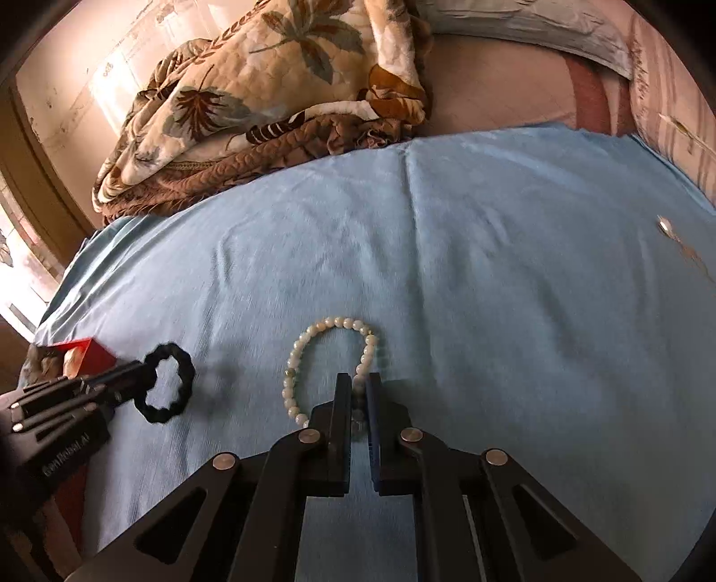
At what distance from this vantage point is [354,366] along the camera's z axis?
0.439ft

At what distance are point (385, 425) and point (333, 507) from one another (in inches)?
2.05

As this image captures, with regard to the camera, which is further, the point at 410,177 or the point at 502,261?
the point at 410,177

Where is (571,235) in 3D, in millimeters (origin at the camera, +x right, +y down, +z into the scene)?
(150, -50, 139)

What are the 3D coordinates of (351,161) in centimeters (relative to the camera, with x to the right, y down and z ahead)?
(-0.2, -17.1, 28.6)

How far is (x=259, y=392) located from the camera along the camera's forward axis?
138 millimetres

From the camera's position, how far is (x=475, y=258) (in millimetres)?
152

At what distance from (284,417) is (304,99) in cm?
35.6

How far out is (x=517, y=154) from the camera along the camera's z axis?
21.8 centimetres

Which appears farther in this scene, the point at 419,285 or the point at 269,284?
the point at 269,284

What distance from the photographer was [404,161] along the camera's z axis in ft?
0.83

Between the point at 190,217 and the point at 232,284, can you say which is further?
the point at 190,217

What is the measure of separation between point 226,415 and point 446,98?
1.370ft

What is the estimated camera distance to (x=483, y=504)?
0.05 meters

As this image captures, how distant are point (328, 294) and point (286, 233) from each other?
0.09 metres

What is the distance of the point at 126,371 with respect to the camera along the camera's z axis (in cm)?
11.9

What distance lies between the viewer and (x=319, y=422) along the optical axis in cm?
8.7
